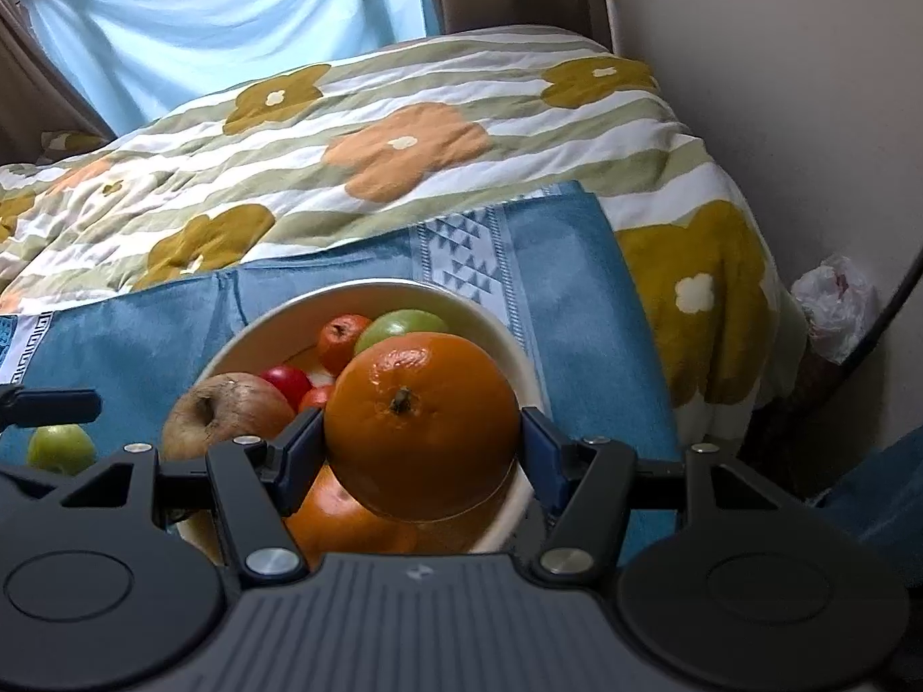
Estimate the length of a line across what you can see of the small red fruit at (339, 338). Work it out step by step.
Real size ≈ 3.5 cm
Edge pixels: (324, 366), (352, 314)
Size in the image = √((352 - 324)² + (366 - 314)²) = 59 px
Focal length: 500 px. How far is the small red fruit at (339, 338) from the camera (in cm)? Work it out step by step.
Depth = focal length · real size / size in the image = 500 · 3.5 / 59 = 29.7 cm
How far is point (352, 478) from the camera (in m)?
0.12
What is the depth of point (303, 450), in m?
0.11
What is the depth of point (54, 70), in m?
1.25
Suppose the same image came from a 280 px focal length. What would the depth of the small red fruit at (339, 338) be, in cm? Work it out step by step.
Depth = focal length · real size / size in the image = 280 · 3.5 / 59 = 16.6 cm
